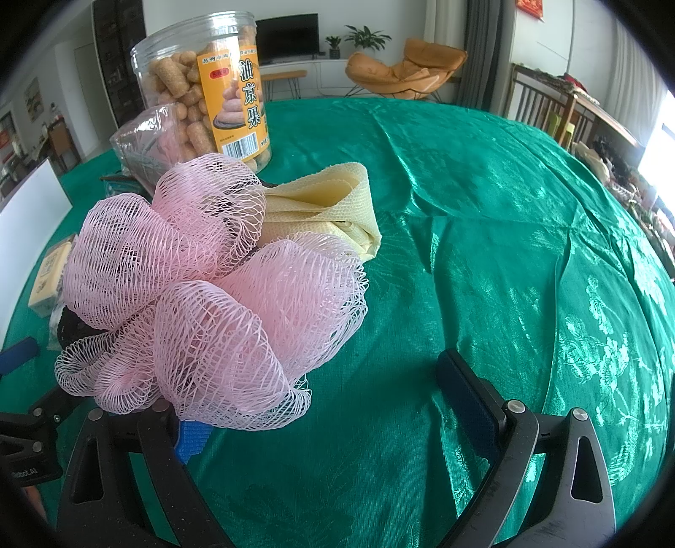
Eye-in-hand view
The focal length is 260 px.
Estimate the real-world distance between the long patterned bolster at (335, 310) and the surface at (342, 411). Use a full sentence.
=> I can't find the long patterned bolster in this picture.
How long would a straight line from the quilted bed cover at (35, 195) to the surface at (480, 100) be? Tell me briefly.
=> I can't see the quilted bed cover here.
Quick one: depth of the surface at (135, 414)? Tell me briefly.
=> Depth: 6 cm.
Judge whether the green tablecloth at (485, 236) lies more than 8 cm away from the camera. (yes/no)
=> yes
How far does the surface at (363, 233) lie from the point of view of this shot? Tell me briefly.
=> Looks like 11 cm.
